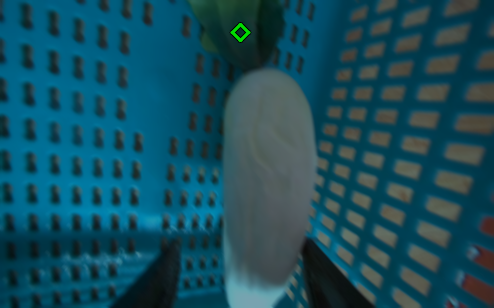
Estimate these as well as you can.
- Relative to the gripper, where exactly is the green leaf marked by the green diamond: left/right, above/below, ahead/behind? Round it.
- Right by 0 inches / up by 4 inches / forward by 1 inch.
